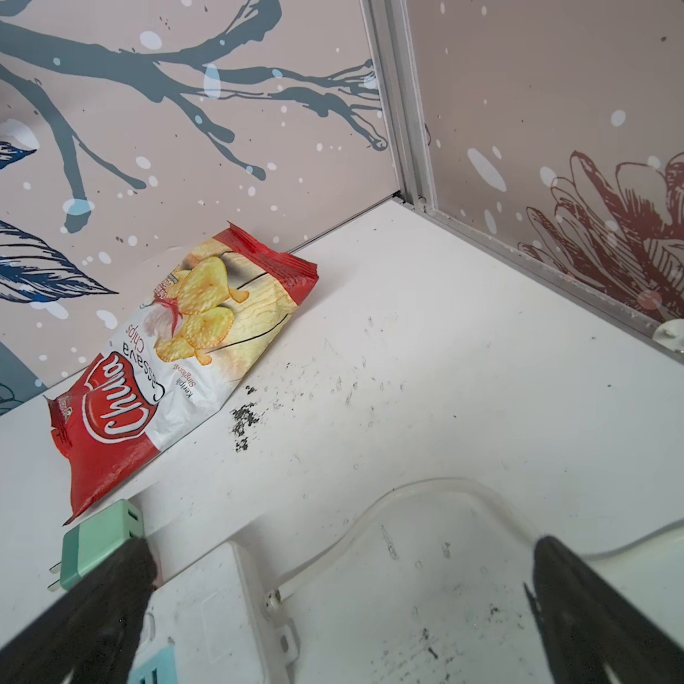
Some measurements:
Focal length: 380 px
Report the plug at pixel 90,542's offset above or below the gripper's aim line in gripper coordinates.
down by 15.1 centimetres
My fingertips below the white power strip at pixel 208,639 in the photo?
no
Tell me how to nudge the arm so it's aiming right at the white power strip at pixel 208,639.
left by 6.7 centimetres, down by 13.1 centimetres
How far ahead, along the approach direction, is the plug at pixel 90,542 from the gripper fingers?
11.6 centimetres
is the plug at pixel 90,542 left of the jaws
yes
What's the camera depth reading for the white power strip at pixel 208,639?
19.6 centimetres
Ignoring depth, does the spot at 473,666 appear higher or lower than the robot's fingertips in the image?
lower
